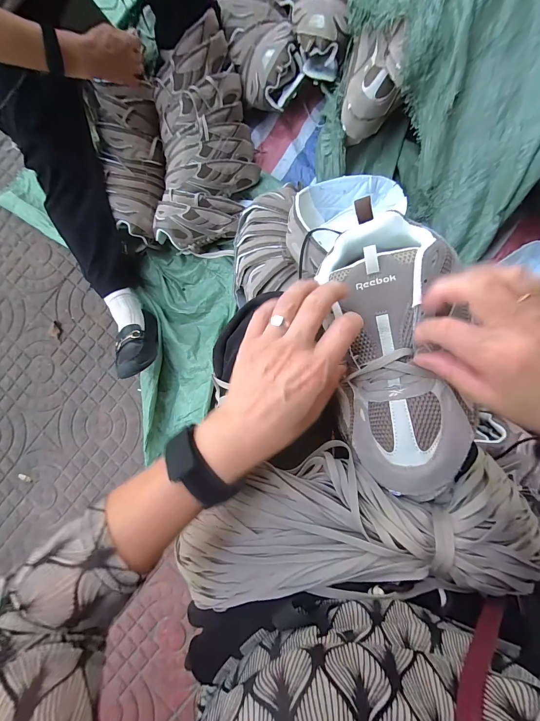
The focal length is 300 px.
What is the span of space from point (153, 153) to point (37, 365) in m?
0.674

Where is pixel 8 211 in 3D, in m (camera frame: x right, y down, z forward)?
(-0.812, -0.460, 0.942)

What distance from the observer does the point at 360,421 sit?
303 millimetres

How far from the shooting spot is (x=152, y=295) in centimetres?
84.6

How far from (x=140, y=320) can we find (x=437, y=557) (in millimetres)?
706

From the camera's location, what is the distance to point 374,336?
277 millimetres

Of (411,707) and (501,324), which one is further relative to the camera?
(501,324)

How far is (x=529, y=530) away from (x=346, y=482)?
0.174 metres

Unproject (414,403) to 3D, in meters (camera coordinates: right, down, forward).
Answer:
(0.126, 0.038, 0.265)

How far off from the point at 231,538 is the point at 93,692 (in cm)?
13.0

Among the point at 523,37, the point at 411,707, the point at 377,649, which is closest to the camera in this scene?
the point at 411,707

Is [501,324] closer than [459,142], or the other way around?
[501,324]

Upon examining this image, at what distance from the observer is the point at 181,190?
71.1 centimetres

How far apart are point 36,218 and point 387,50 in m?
0.991

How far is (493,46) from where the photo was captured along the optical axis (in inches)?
21.26

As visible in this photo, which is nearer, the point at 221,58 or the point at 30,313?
the point at 221,58

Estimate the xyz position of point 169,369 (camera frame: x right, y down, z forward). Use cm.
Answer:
(-27.1, 2.4, 82.0)

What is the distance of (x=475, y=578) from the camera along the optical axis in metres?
0.245

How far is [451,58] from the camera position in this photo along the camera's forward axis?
547mm

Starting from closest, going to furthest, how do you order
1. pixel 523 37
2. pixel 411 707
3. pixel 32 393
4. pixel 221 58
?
pixel 411 707
pixel 523 37
pixel 221 58
pixel 32 393

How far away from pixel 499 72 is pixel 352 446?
73.5cm

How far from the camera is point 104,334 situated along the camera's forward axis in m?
0.870
